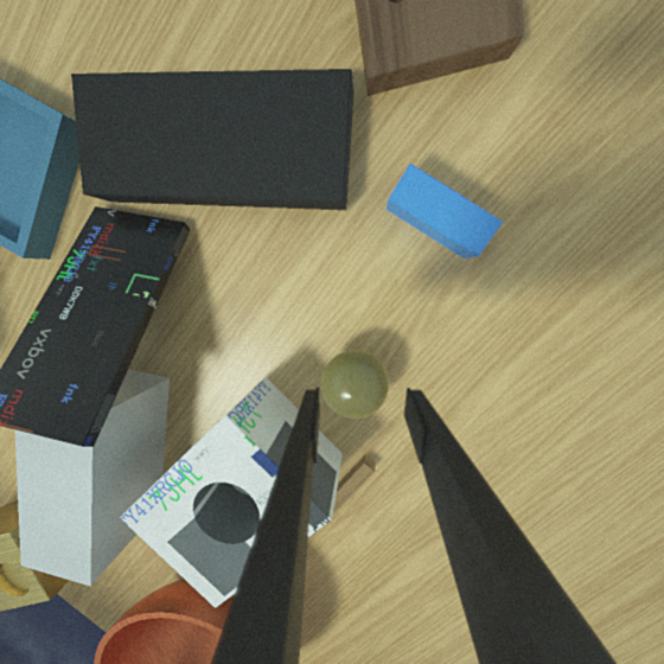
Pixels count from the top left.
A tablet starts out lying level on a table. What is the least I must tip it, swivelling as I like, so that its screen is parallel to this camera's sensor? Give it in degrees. 13
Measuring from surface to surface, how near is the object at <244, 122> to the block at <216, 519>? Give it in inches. 4
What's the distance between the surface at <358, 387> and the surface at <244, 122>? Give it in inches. 6
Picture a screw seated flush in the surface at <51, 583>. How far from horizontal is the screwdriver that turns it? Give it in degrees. 0
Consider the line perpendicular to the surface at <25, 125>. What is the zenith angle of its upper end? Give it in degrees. 0
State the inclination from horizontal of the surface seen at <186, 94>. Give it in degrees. 0
